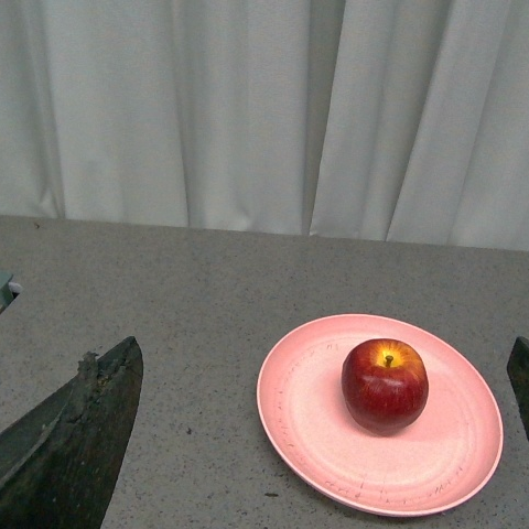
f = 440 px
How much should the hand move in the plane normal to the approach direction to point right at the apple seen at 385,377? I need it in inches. Right 3.1 inches, down 7.7 inches
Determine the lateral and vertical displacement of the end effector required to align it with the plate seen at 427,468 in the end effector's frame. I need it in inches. Right 4.6 inches, down 10.6 inches
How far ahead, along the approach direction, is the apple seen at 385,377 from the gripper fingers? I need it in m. 0.197 meters
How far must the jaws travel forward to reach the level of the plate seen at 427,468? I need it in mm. 161 millimeters
